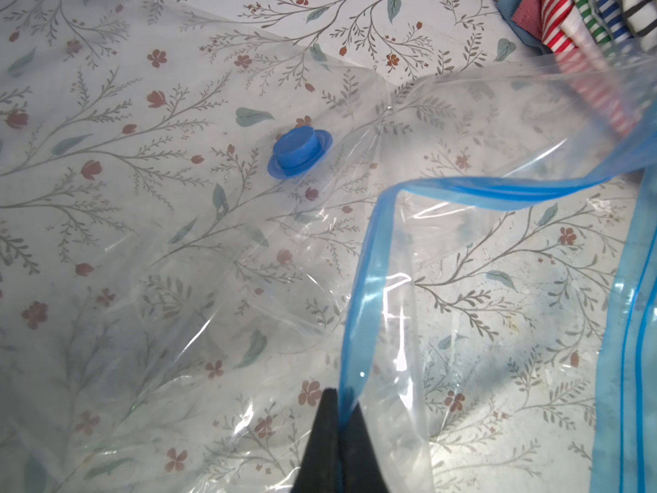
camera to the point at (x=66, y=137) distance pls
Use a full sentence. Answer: The distance from the camera to the point at (x=66, y=137) is 228 mm.
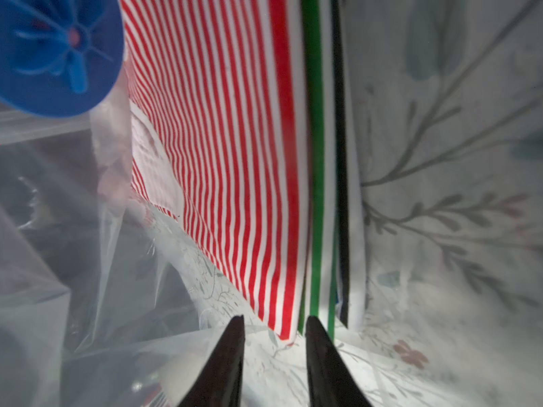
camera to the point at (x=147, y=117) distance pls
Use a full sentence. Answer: The distance from the camera to the point at (x=147, y=117) is 193 mm.
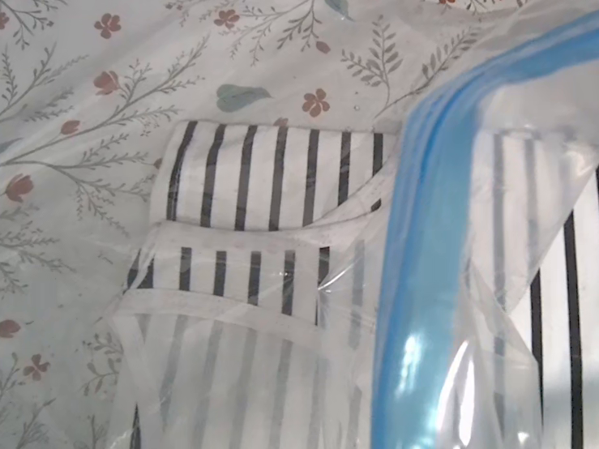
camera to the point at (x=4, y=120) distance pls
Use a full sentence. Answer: The distance from the camera to the point at (x=4, y=120) is 346 mm.
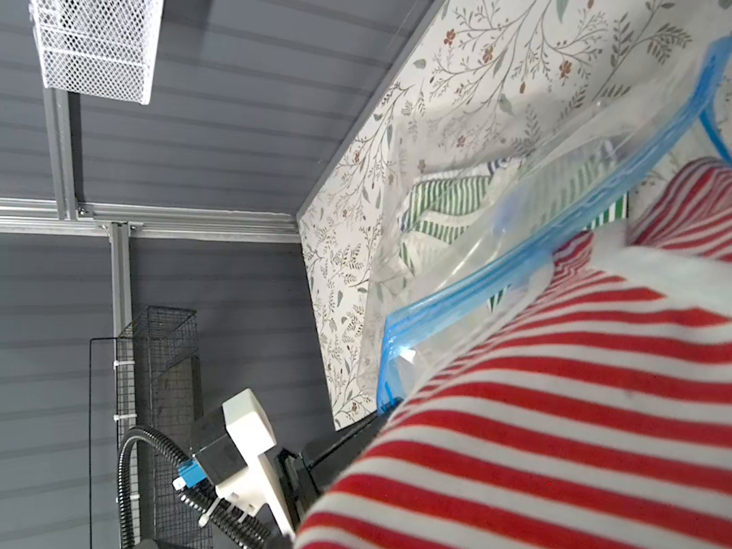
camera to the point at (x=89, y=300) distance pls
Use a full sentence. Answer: The distance from the camera to the point at (x=89, y=300) is 774 mm.
